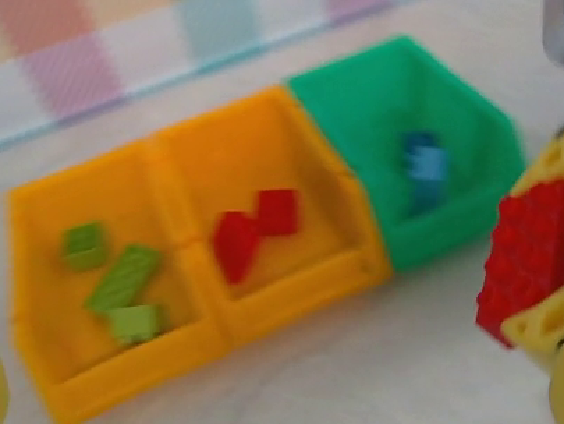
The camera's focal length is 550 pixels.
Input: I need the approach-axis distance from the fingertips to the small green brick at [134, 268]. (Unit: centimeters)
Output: 28.5 cm
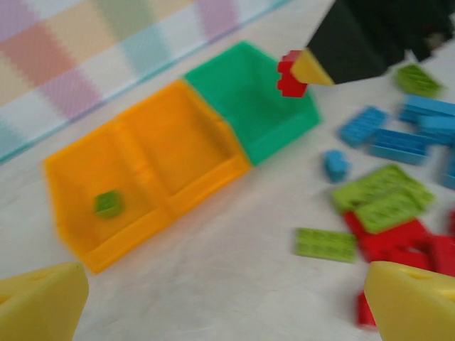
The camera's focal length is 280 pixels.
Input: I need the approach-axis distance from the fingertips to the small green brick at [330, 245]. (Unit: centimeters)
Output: 17.6 cm
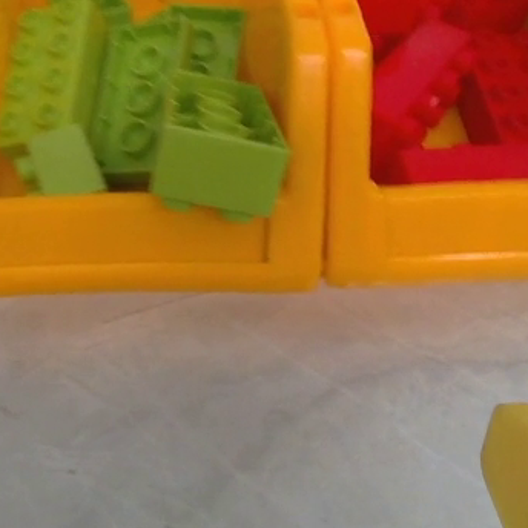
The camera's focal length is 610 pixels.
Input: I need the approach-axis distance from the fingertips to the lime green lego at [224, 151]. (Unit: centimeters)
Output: 7.1 cm
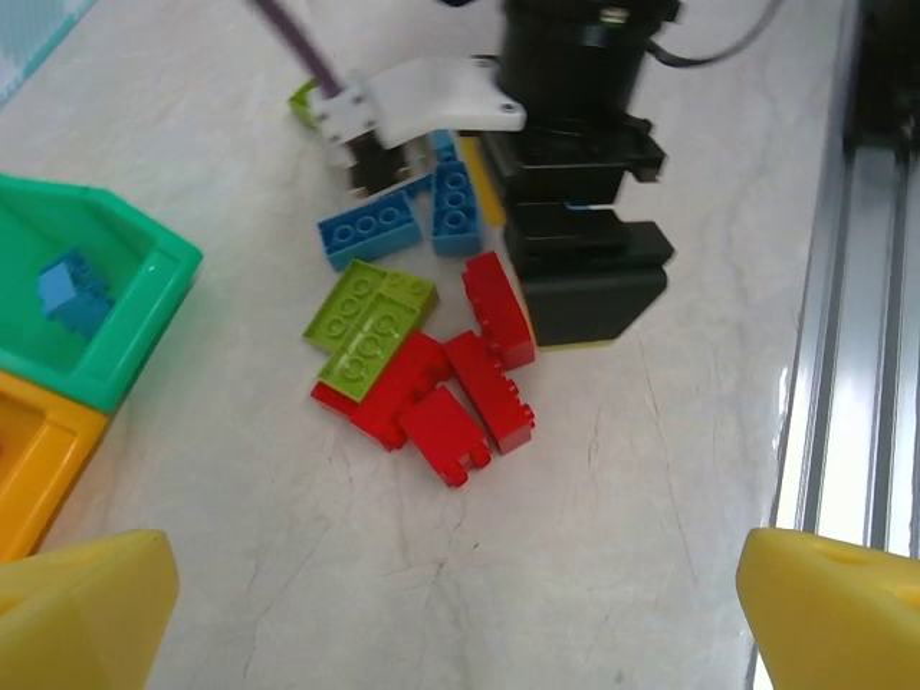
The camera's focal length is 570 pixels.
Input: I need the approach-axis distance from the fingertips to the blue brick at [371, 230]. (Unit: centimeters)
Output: 29.8 cm
